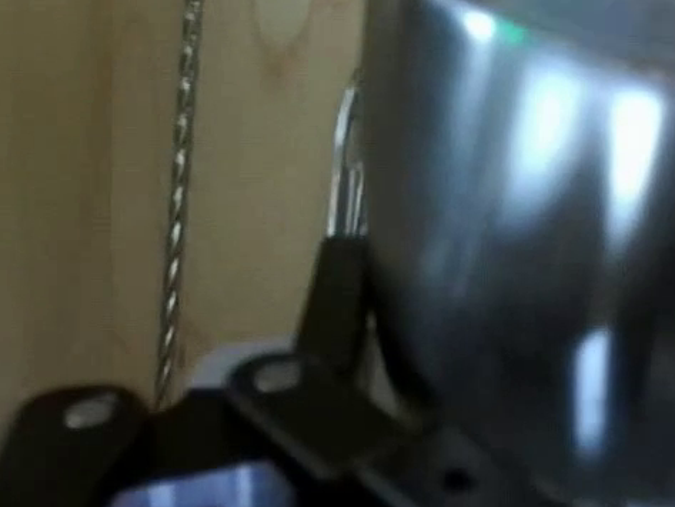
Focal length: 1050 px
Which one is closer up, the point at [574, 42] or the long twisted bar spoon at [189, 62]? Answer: The point at [574, 42].
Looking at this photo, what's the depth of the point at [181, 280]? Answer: Approximately 11.6 inches.
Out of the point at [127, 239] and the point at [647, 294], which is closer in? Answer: The point at [647, 294].
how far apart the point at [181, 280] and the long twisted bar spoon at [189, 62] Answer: Approximately 2.4 inches.
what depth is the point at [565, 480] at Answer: Approximately 5.1 inches.
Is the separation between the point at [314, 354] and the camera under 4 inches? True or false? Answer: False.
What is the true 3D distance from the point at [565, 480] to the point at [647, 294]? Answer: Approximately 1.2 inches.
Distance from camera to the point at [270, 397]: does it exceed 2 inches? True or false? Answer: True.
